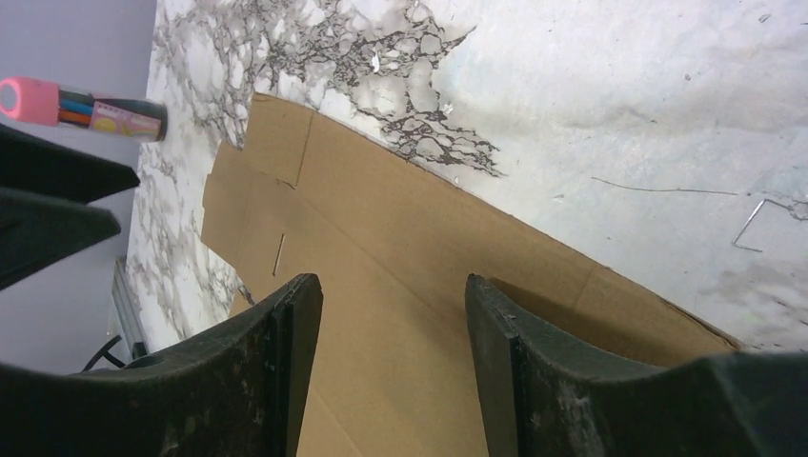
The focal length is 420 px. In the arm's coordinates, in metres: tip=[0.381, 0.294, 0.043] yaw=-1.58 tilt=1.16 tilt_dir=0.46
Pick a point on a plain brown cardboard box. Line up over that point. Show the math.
Plain brown cardboard box: pixel (324, 208)
Where the gripper would land: (438, 281)
Offset right in the picture ≈ -0.080 m
Offset up in the picture ≈ 0.038 m
Picture right, in the arm's axes = (cos(yaw), sin(yaw)) = (cos(-1.58), sin(-1.58)) = (-0.009, -1.000)
Picture up, in the arm's axes = (-sin(yaw), cos(yaw)) = (1.000, -0.009)
Move = offset right · picture right + offset up · picture up = -0.080 · (-0.009, -1.000) + 0.038 · (1.000, -0.009) = (0.039, 0.080) m
Target = tip + move = (0.381, 0.294) + (0.039, 0.080) = (0.420, 0.374) m
Length of the move = √(0.039² + 0.080²) = 0.089 m
Lined up to begin with (within 0.02 m)? 0.089 ≥ 0.02, so no
